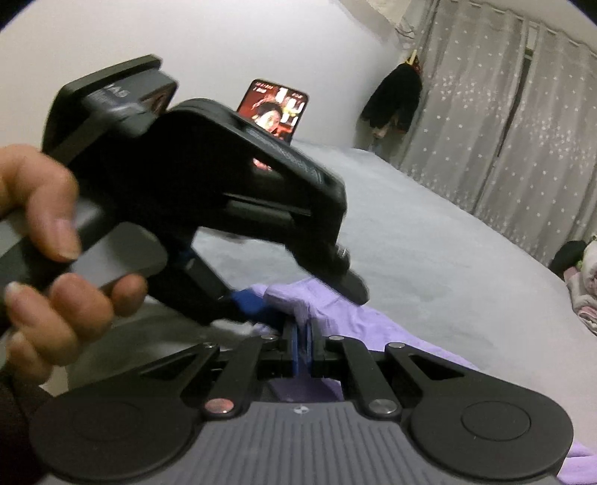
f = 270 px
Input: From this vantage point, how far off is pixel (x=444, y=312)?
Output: about 11.5in
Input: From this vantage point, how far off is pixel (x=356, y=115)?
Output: about 98.1in
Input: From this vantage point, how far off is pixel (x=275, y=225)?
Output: about 4.6in
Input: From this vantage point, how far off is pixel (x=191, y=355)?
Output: about 3.2in
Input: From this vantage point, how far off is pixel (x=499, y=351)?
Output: about 9.9in
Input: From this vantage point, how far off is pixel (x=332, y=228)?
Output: about 4.4in
